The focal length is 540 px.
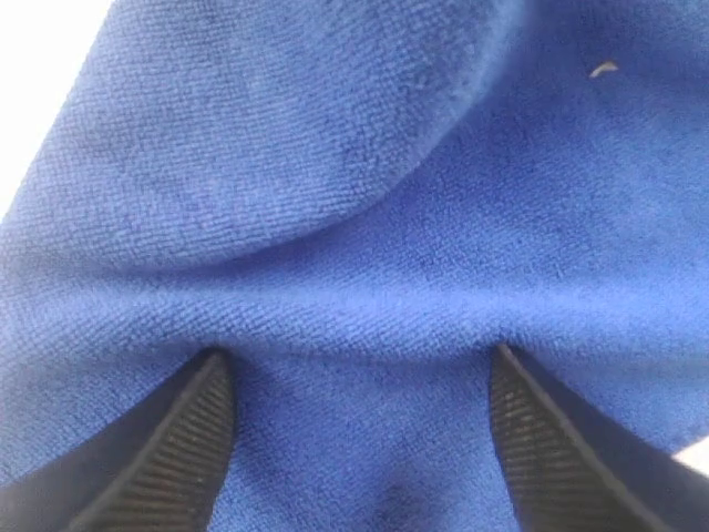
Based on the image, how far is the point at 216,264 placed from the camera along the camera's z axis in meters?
0.110

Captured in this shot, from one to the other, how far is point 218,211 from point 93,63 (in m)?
0.036

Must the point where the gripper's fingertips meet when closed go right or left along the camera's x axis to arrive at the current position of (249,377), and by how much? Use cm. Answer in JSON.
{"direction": "left", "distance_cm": 2.4}

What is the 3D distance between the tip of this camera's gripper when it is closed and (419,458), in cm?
2.3

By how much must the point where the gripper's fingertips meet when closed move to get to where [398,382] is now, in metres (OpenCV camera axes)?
(0.008, -0.001, 0.001)

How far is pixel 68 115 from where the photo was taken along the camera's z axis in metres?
0.103

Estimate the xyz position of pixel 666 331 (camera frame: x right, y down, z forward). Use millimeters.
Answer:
(70, 20, 122)

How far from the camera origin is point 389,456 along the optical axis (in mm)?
124

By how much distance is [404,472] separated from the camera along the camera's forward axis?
0.125 m

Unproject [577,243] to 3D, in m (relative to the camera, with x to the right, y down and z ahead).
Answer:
(0.052, 0.000, 0.126)

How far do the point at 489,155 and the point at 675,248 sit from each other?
0.051 metres

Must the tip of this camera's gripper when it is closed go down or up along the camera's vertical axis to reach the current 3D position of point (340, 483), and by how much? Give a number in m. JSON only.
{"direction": "down", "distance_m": 0.023}

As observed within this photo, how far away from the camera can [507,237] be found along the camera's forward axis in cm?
12.3

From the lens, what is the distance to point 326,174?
0.351ft

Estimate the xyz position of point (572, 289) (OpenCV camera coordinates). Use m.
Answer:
(0.049, 0.011, 0.123)

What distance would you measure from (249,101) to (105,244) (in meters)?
0.038

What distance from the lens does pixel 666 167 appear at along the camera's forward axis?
13.0cm

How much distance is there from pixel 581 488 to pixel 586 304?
0.054 metres

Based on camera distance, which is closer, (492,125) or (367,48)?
(367,48)

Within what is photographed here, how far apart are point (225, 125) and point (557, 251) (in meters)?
0.078

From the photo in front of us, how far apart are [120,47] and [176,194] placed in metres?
0.029

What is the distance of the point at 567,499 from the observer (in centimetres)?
8.1

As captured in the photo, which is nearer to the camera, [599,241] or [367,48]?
[367,48]

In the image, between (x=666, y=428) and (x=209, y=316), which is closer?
(x=209, y=316)

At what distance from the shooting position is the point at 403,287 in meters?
0.117
